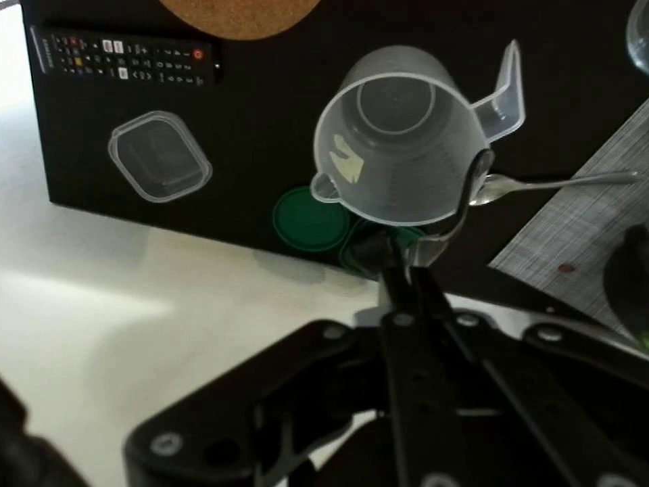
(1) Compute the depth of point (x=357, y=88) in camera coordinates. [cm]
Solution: Estimated at 46.9 cm.
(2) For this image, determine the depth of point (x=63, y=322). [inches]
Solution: Its depth is about 19.3 in.
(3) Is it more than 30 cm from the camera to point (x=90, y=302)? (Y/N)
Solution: Y
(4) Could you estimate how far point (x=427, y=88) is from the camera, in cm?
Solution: It's roughly 46.7 cm from the lens.
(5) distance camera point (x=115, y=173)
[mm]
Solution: 547 mm or so.
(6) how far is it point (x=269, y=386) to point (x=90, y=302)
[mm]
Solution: approx 474 mm
